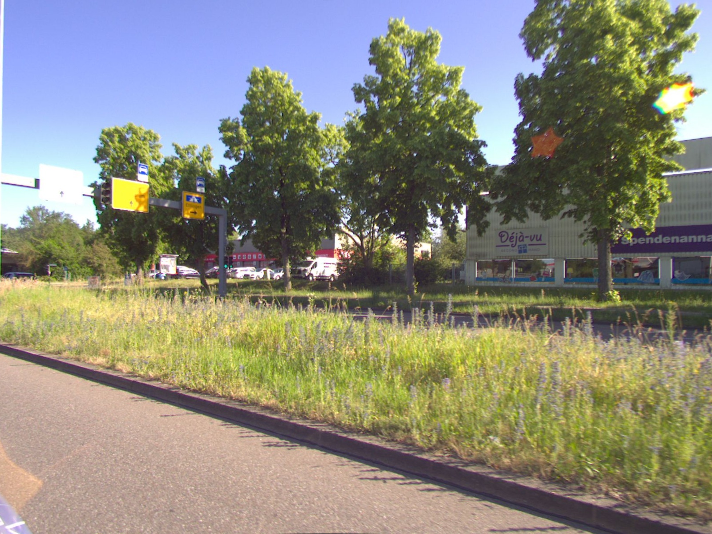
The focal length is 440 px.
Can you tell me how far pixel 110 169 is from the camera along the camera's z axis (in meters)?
41.4

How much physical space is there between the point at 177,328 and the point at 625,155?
63.3 feet

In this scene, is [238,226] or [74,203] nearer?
[74,203]

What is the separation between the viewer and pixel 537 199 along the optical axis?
2188 cm

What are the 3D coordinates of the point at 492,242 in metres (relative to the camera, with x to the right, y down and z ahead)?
(9.91, -1.71, 32.92)

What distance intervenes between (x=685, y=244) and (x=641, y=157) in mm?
9813

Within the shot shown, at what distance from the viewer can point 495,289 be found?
31.4m

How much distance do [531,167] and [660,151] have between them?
16.7 feet

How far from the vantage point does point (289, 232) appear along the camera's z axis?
32.7 metres

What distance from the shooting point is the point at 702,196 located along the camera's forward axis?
26450mm

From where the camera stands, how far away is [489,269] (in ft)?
110

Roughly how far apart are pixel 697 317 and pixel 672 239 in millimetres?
13283

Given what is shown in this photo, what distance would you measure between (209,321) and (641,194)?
74.9 feet

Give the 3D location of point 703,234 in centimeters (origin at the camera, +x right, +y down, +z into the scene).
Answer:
(1968, -179, 2637)

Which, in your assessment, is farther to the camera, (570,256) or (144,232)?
(144,232)

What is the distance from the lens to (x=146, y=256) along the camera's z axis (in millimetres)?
42758

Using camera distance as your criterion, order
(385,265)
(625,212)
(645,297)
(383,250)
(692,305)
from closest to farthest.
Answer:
(692,305), (625,212), (645,297), (385,265), (383,250)

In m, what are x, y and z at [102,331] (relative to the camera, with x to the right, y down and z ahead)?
(-4.43, 1.09, 7.52)

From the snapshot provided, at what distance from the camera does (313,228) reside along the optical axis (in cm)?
2960

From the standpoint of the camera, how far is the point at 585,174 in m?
19.2

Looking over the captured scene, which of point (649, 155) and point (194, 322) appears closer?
point (194, 322)

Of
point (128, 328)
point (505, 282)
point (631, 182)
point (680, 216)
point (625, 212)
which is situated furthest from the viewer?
point (505, 282)

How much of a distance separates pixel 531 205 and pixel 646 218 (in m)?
5.15
